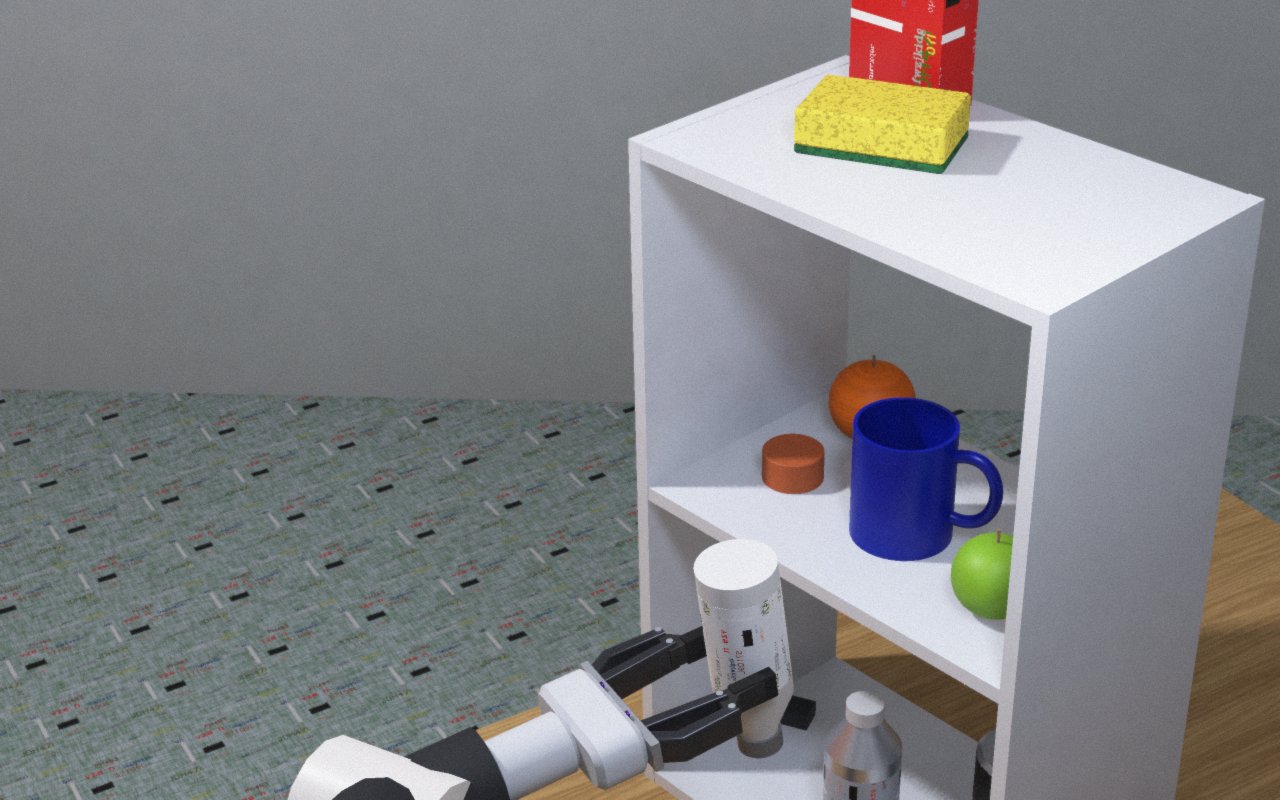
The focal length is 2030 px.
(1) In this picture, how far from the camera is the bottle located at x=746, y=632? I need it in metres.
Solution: 1.25 m.
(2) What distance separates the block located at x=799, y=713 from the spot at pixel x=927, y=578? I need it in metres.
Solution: 0.34 m.
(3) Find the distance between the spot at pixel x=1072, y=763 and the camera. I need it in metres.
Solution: 1.45 m.
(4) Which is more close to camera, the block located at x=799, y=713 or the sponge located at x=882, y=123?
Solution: The sponge.
